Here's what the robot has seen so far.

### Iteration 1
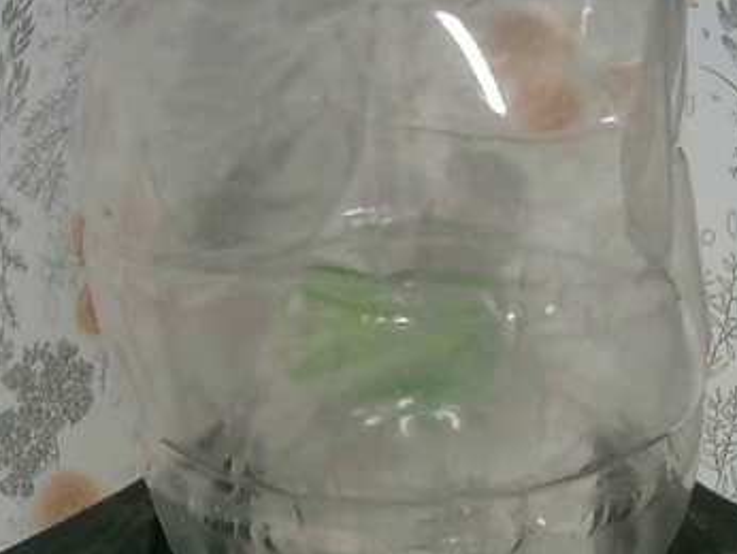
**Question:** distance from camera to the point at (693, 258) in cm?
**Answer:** 34


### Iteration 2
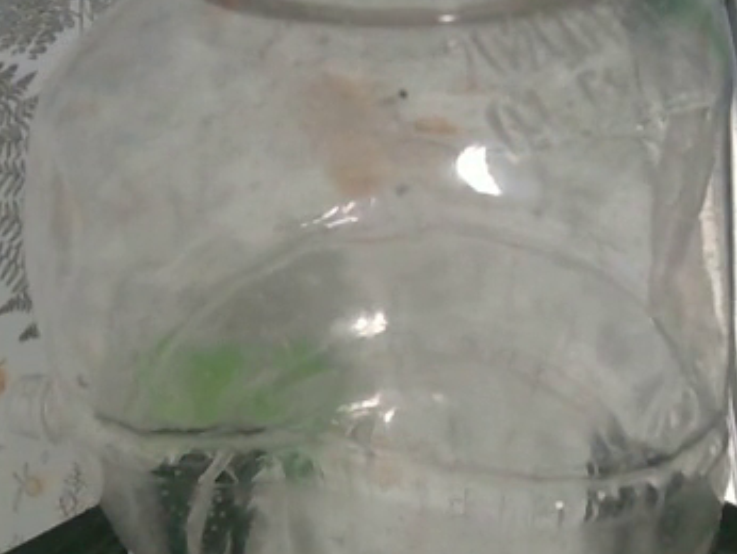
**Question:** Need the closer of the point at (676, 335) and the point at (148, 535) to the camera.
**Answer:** point at (148, 535)

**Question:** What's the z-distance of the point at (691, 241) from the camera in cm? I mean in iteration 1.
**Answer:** 35

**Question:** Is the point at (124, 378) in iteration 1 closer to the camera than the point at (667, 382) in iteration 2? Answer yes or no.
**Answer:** no

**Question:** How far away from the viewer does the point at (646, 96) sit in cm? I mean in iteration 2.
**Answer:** 38

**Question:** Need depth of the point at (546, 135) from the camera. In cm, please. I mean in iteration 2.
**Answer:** 37

